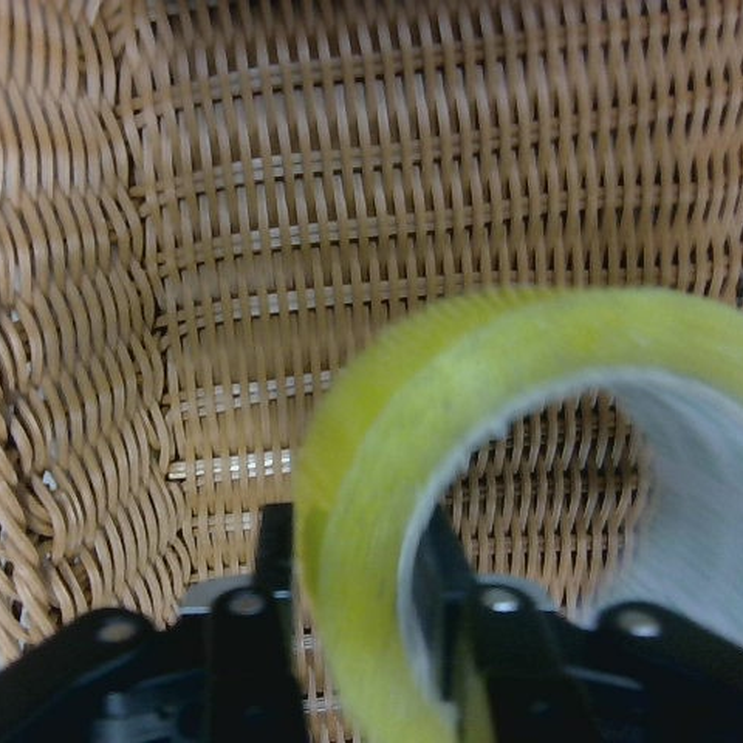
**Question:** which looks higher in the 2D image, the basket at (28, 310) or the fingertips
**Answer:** the basket at (28, 310)

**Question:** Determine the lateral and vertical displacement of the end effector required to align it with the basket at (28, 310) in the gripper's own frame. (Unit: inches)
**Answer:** left 3.1 in and up 1.9 in

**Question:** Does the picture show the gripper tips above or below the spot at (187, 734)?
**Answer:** above

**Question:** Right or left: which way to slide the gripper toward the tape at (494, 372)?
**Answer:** right

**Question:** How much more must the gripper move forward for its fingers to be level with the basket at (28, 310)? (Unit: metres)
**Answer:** approx. 0.023 m

